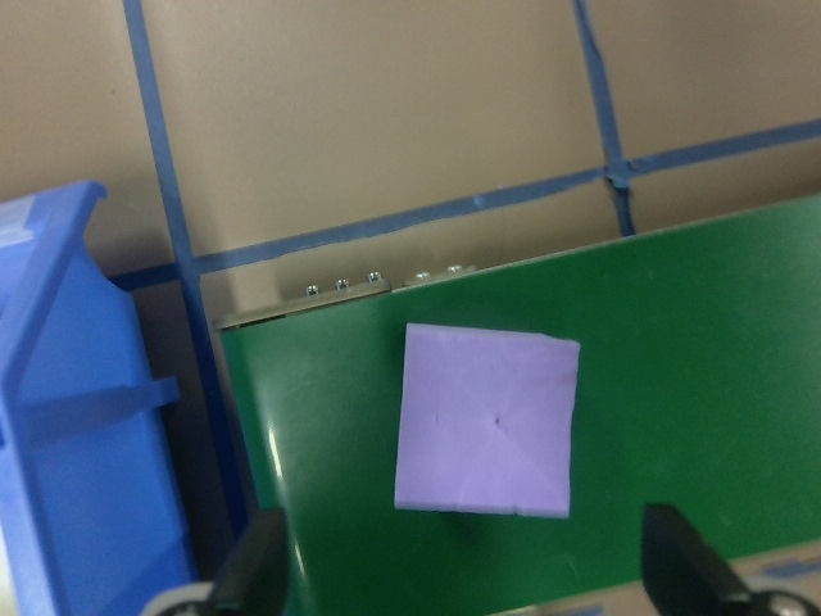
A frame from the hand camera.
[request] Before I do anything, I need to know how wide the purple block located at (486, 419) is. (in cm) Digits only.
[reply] 7.1
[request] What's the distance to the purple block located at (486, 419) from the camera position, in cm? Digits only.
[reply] 24.4
